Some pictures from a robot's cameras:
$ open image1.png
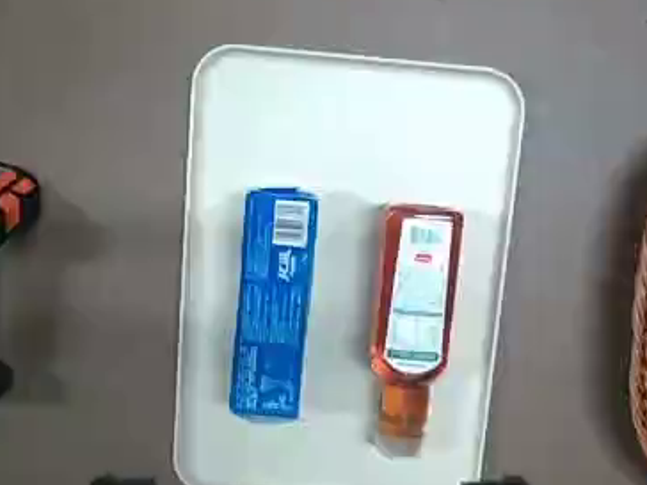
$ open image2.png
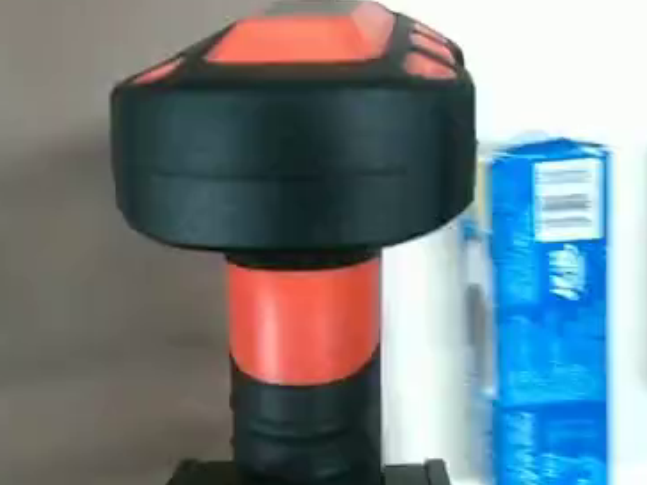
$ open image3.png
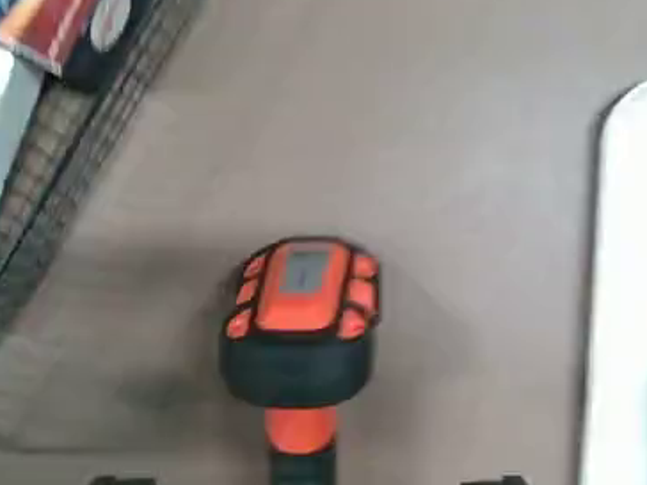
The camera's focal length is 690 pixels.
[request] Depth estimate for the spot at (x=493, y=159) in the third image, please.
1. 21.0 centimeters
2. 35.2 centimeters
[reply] 2.
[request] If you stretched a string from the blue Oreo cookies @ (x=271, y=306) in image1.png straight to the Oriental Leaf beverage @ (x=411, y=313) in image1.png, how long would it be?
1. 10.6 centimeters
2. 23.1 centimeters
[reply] 1.
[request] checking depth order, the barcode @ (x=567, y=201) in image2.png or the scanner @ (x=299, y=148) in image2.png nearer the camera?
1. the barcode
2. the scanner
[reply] 2.
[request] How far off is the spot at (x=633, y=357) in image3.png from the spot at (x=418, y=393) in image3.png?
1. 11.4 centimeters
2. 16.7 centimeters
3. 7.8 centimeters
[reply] 1.
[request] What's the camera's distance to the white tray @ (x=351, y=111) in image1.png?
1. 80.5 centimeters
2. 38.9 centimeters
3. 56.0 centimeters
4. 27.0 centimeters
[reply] 3.
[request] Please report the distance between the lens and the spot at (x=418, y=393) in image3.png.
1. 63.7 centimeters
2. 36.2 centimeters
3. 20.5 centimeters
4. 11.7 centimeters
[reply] 2.
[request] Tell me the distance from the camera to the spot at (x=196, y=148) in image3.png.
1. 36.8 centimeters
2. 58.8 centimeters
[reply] 1.
